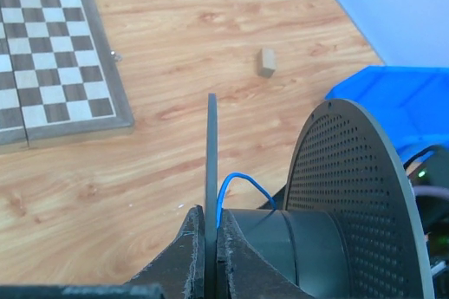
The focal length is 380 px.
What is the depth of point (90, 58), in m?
0.567
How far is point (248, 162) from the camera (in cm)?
60.0
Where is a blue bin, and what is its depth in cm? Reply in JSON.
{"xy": [415, 99], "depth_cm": 75.2}
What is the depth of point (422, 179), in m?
0.353
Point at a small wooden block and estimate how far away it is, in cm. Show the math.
Pixel: (265, 58)
Edges: (266, 48), (266, 77)
Size in pixels = 77 - 48 = 29 px
Actual size ~ 5.6 cm
Distance = focal length * actual size / size in pixels = 380 * 5.6 / 29 = 73.4 cm
